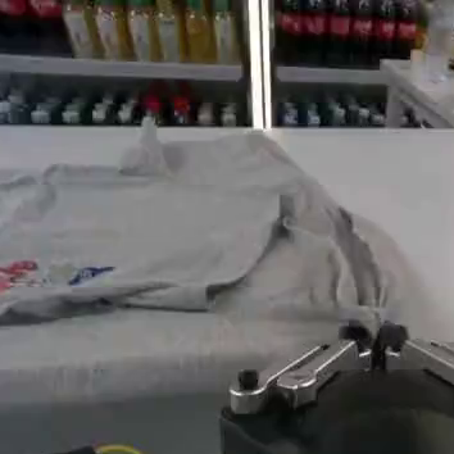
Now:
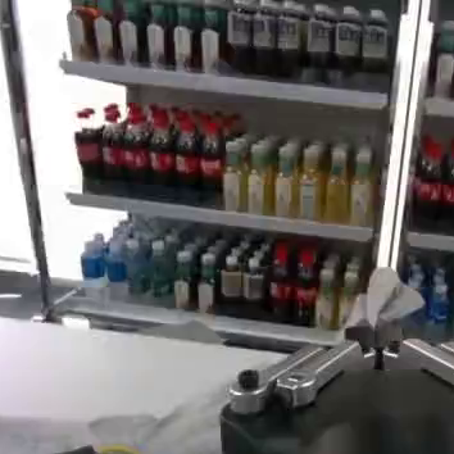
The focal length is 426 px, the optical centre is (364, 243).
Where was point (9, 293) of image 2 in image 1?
out of view
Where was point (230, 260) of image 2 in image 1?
[96, 115]
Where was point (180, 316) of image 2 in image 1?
hidden
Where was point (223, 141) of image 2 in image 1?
out of view
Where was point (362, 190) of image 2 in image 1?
[224, 25]
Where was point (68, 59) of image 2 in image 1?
out of view
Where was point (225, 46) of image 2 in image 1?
out of view
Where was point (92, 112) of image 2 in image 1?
out of view
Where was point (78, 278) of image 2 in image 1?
out of view
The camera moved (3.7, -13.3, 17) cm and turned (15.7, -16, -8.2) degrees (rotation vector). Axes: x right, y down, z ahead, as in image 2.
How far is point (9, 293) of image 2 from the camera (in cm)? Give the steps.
Same point in image 1: out of view, so can't triangulate
Depth by eye ≈ 209.0 cm
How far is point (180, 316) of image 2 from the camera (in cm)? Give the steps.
Same point in image 1: hidden, so can't triangulate
Depth by eye ≈ 126.9 cm
